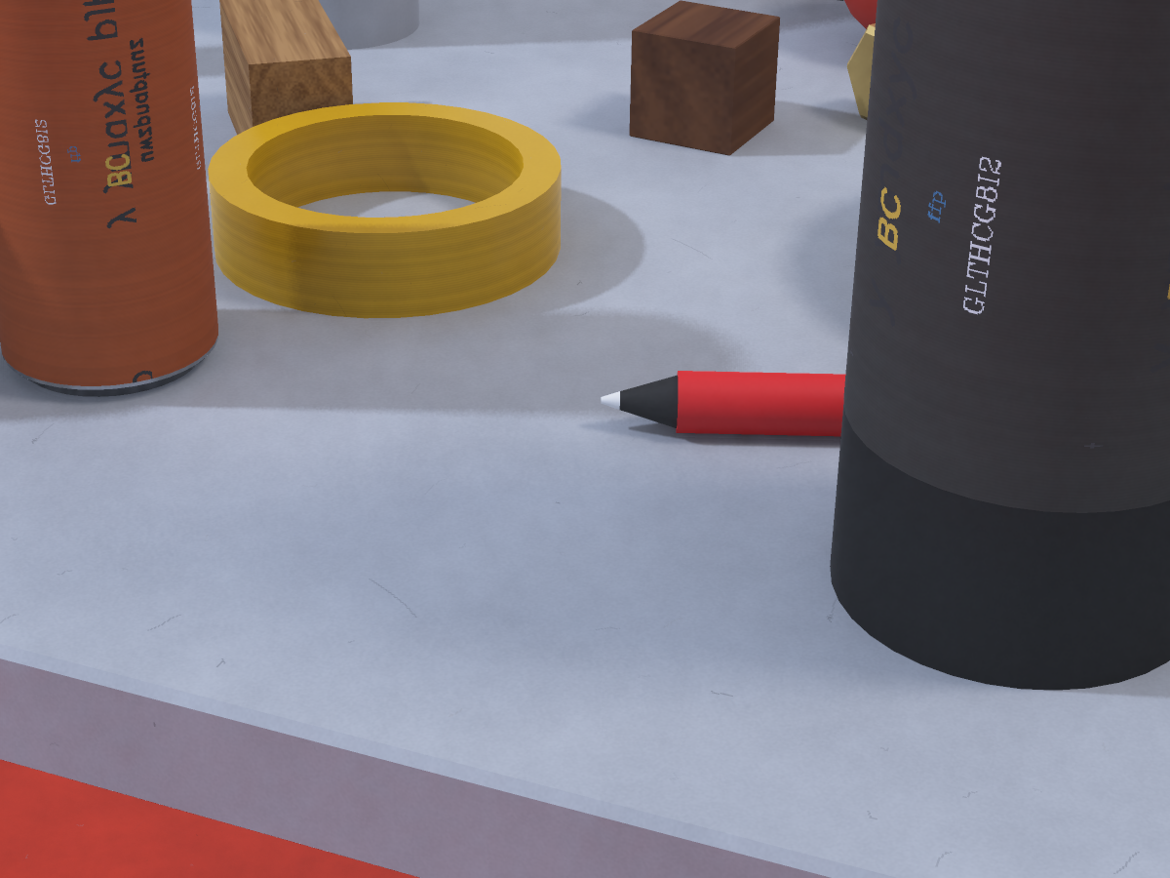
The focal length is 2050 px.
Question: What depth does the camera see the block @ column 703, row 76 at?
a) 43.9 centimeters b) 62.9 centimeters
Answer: b)

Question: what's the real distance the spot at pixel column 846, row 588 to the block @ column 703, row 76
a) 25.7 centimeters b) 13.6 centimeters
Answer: a)

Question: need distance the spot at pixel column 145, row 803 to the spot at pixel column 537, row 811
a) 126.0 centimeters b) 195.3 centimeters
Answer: a)

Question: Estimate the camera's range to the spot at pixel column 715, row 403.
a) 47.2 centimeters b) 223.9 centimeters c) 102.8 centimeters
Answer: a)

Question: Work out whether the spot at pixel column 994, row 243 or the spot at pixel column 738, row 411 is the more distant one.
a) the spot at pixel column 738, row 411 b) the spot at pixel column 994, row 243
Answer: a)

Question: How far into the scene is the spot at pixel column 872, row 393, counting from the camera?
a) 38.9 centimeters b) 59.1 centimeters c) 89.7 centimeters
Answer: a)

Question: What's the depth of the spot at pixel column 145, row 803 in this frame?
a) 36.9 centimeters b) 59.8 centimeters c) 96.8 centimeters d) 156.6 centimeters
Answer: d)

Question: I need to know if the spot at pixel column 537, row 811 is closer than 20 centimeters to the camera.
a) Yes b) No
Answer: b)

